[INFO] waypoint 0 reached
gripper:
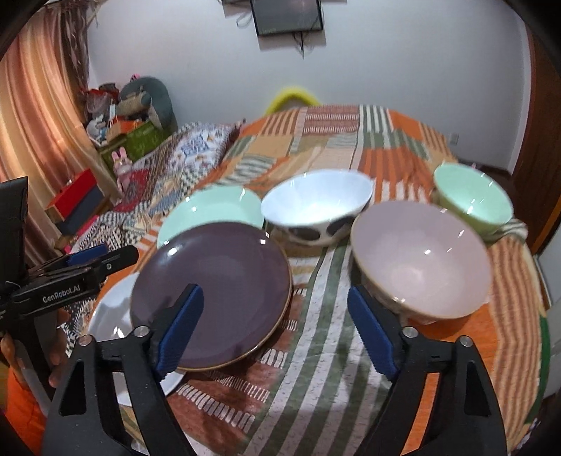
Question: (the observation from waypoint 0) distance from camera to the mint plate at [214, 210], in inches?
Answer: 14.4 in

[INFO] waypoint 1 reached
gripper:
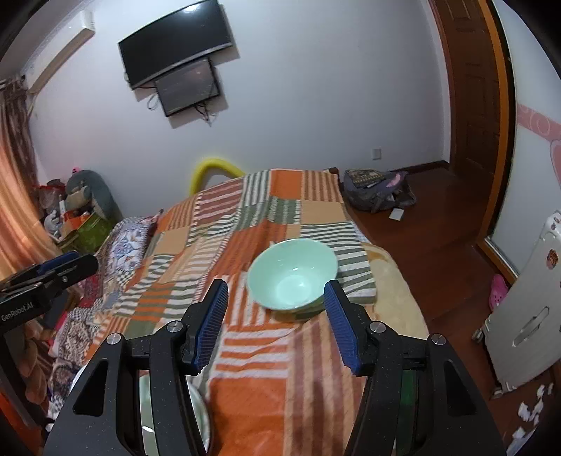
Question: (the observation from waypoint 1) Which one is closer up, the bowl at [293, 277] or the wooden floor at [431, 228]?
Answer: the bowl

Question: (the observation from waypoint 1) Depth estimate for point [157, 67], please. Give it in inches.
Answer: 36.0 in

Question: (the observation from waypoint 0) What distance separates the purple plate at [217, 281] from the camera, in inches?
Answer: 9.2 in

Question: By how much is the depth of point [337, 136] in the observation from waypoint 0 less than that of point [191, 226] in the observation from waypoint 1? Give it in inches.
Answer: 7.7 in

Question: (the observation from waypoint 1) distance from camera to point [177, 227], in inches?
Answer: 29.6 in

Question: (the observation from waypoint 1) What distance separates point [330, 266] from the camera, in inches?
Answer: 12.8 in

